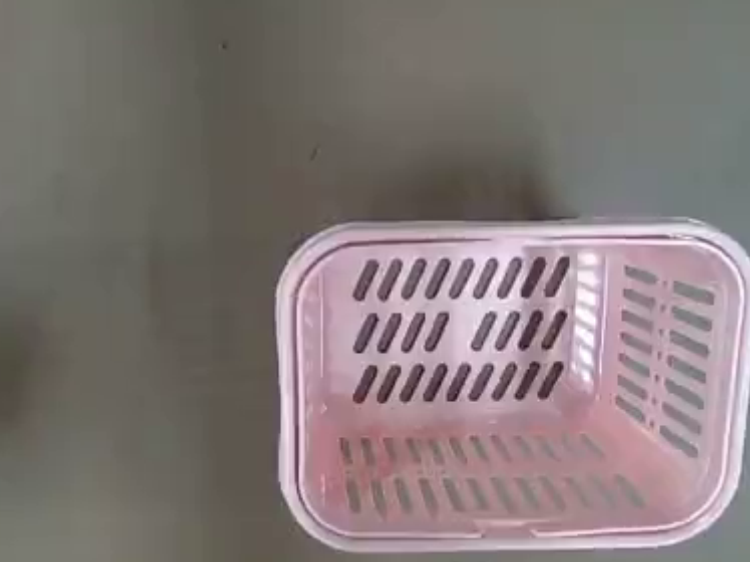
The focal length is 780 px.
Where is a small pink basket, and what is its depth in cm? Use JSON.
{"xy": [502, 386], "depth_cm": 61.0}
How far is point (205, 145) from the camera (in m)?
0.574
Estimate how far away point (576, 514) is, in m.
0.485
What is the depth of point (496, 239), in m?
0.440
